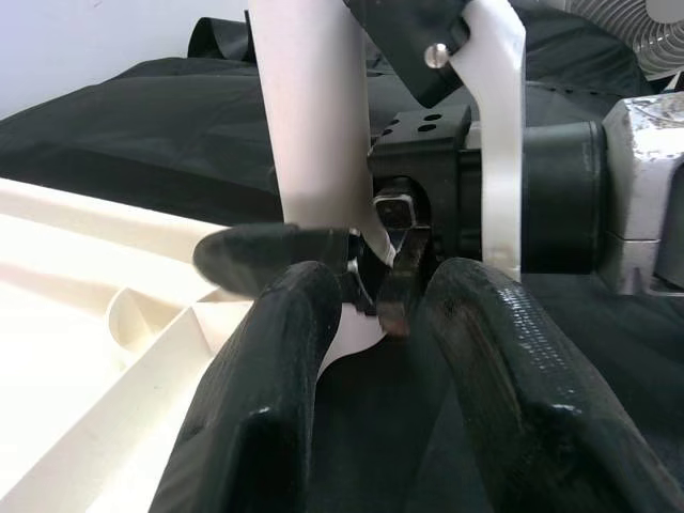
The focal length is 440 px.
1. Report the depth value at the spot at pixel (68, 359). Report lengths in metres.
The spot at pixel (68, 359) sits about 0.197 metres away.
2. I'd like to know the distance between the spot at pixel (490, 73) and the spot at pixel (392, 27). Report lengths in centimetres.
2.6 centimetres
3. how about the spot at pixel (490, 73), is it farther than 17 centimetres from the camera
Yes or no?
no
